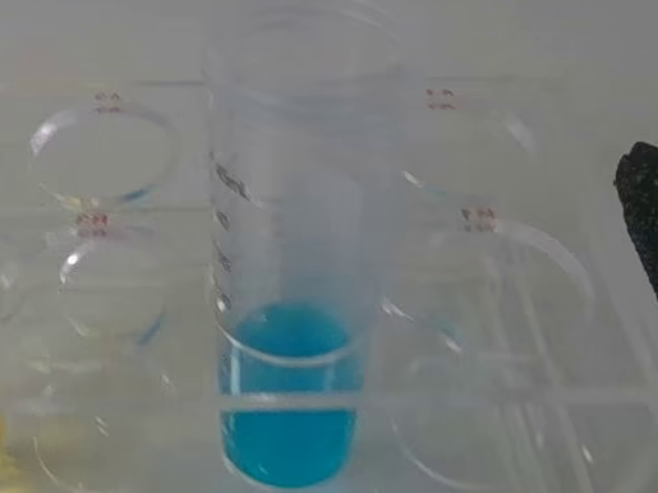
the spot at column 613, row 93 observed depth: 31 centimetres
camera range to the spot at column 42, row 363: 21 centimetres
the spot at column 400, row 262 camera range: 25 centimetres
